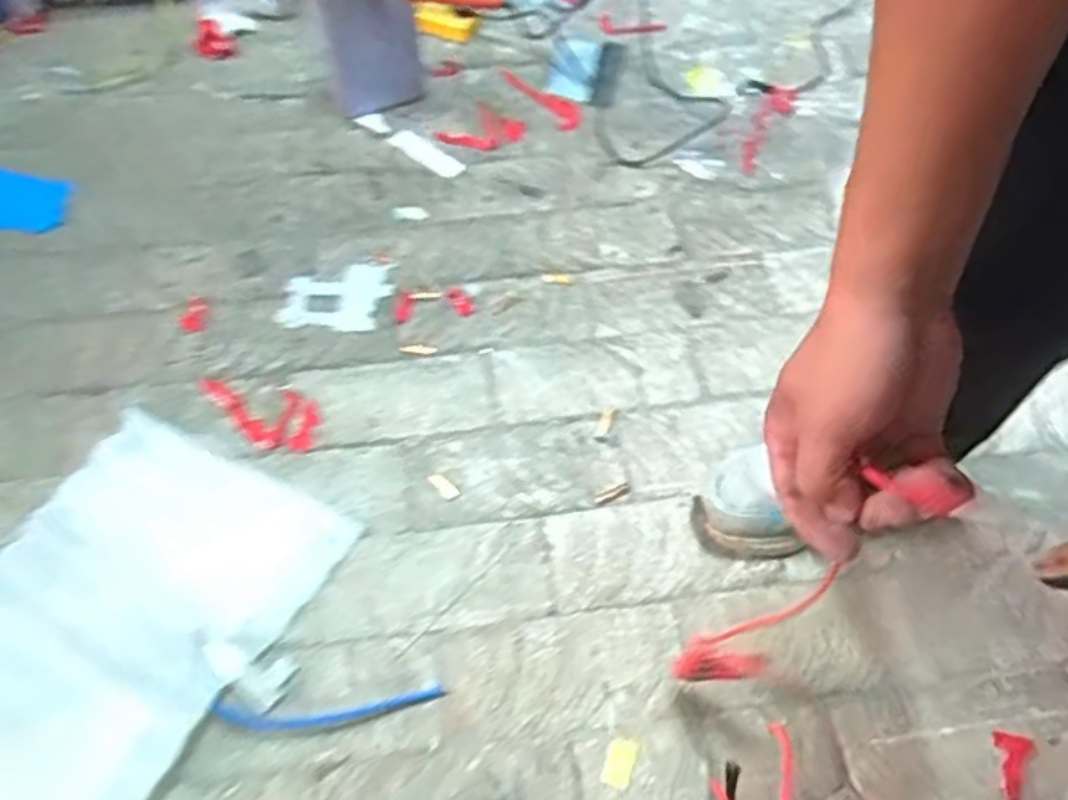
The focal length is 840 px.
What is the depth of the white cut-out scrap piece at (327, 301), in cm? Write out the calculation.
Endpoints: (285, 291), (393, 291)
Real size ~ 13.6 cm
Apparent size = 393 - 285 = 108 px
Distance = focal length * real size / apparent size = 840 * 13.6 / 108 = 105.8 cm
